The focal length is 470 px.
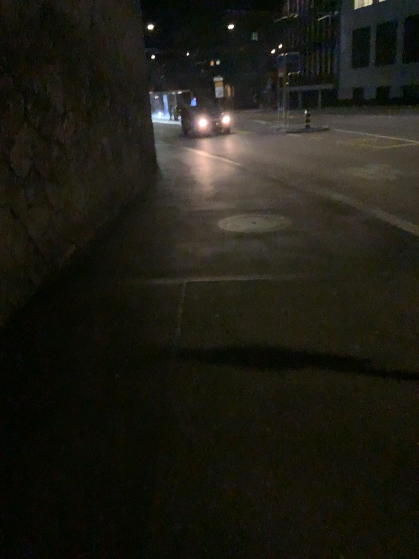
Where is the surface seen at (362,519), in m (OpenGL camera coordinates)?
(0.57, -0.91, -1.74)

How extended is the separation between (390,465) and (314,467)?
33 cm

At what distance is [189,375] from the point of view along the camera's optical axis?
2.74 m

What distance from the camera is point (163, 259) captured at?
4809 mm

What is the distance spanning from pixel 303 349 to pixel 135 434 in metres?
1.24

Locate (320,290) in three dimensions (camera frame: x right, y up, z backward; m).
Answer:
(0.93, -0.14, -3.89)

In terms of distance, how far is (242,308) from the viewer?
11.9 ft

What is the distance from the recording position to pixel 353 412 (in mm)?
2359

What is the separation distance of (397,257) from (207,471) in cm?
334

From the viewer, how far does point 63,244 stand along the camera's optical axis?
476cm

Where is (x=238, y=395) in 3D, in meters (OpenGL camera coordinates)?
(0.16, -0.66, -2.54)

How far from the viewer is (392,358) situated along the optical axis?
9.30ft

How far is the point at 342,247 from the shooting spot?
196 inches

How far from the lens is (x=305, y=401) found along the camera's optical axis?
2.46 metres

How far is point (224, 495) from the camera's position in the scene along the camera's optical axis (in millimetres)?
1871

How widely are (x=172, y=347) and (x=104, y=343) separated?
468 mm

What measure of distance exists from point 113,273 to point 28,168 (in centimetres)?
120

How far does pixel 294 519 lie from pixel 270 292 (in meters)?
2.27
